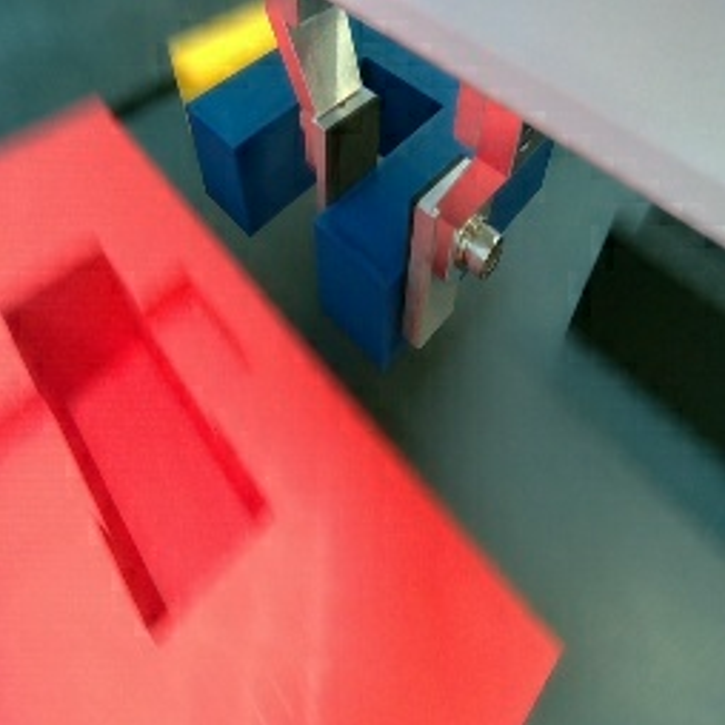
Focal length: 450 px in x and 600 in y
Does the camera see point 395,312 at a greater distance than point 546,509? Reply YES or NO.
NO.
Taking depth into account, what's the distance between point 152,115 and point 395,312? Reply in plain English.
The distance is about 23.6 centimeters.
So how much further back is point 152,115 than point 286,538, then? Reply in plain English.
By about 18.2 centimeters.
Is point 455,212 in front of point 81,189, as seen from the camera? Reply YES or NO.
YES.
i need the depth for point 272,401
Reply in plain English.
Looks like 12.6 centimeters.
Say how far point 272,401 is from point 286,538. Reply in plain English.
3.1 centimeters or so.
dist point 455,212 to point 546,509? Reply in plain English.
About 10.0 centimeters, straight-line.
